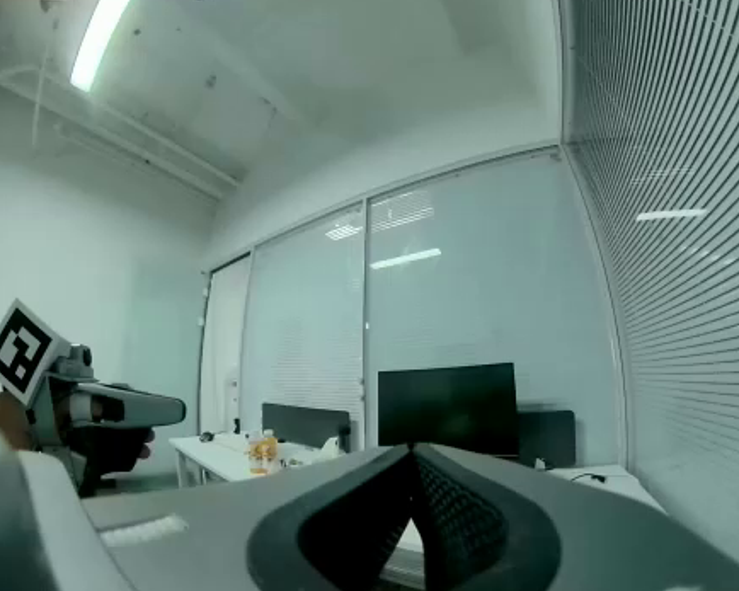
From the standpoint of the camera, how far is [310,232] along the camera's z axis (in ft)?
6.94

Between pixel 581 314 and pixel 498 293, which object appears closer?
pixel 581 314

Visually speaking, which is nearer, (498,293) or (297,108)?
(498,293)

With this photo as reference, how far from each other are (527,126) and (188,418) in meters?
4.23

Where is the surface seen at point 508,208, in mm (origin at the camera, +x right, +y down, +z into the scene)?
(722, -485, 1230)

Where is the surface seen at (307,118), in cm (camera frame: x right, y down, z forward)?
(-68.8, -181.3, 244.9)

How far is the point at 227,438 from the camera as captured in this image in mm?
1722

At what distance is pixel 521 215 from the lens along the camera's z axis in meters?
1.18

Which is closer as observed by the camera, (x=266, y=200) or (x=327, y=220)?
(x=327, y=220)

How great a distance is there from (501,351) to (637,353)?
603 mm

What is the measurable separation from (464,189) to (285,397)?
187.5cm

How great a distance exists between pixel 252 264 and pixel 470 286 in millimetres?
2111

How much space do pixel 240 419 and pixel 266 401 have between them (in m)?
0.47

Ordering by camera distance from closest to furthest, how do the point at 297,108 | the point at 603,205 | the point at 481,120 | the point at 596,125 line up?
the point at 596,125
the point at 603,205
the point at 481,120
the point at 297,108

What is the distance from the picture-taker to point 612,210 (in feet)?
2.59

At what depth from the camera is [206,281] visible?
3.18m

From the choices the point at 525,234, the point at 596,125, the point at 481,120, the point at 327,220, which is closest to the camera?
the point at 596,125

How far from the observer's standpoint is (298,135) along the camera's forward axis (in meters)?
2.73

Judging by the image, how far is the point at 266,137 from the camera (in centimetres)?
302.1

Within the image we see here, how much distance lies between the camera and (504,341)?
108.2cm

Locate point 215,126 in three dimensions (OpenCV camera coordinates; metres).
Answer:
(-1.840, -1.957, 2.635)

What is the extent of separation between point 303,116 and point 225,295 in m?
2.03

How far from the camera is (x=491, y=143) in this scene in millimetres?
1364
